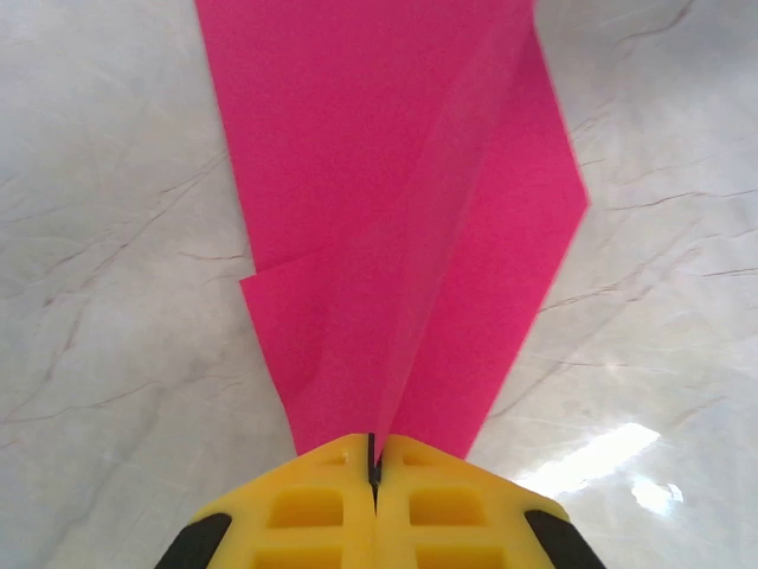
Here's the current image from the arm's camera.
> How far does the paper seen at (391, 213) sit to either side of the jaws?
Right by 0.005 meters
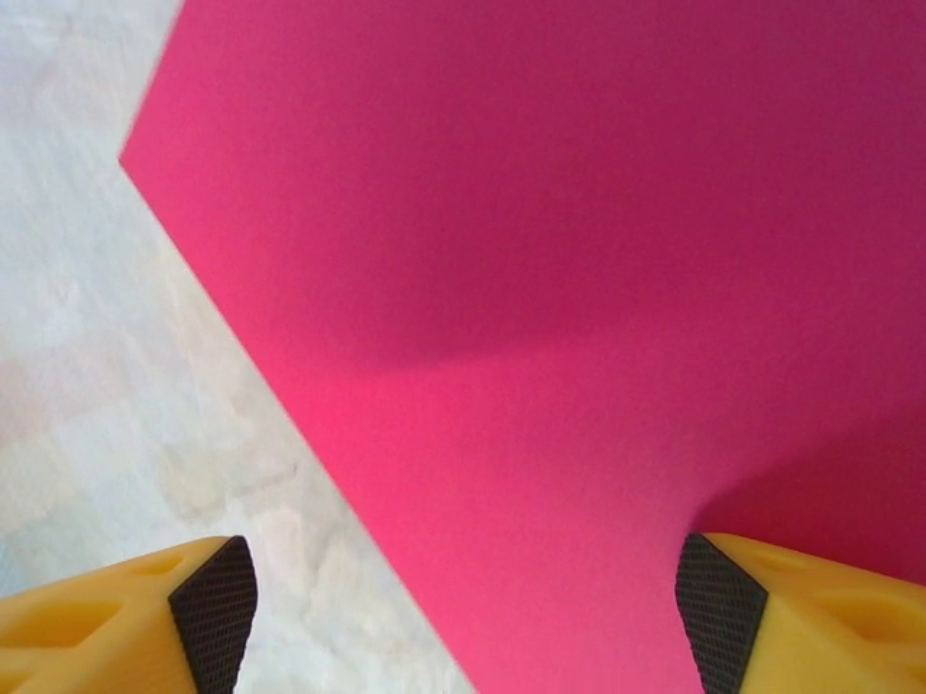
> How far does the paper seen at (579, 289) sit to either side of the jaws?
Right by 0.018 meters
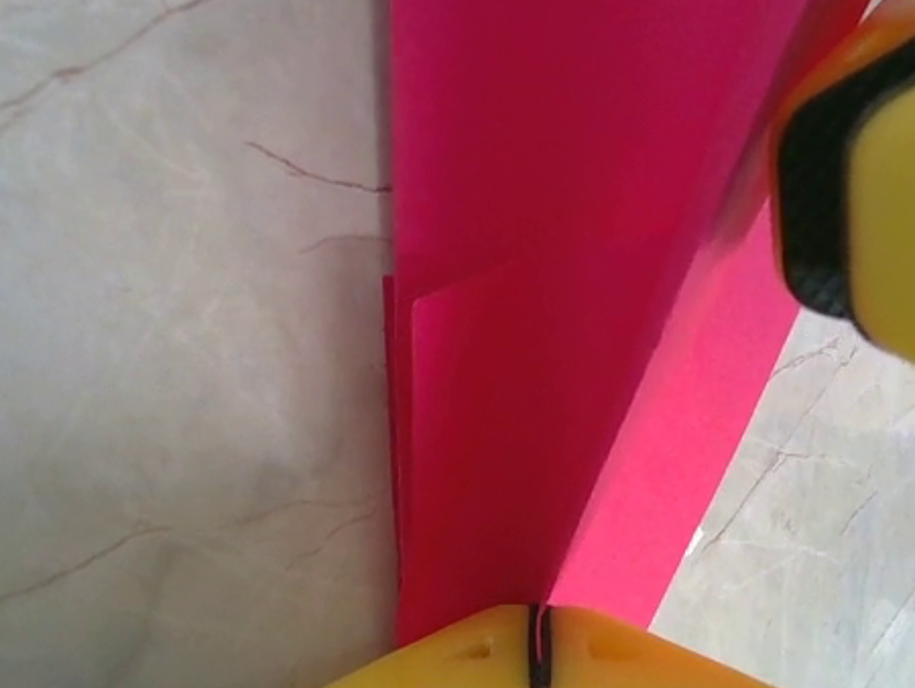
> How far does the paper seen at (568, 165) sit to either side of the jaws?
Right by 0.003 meters
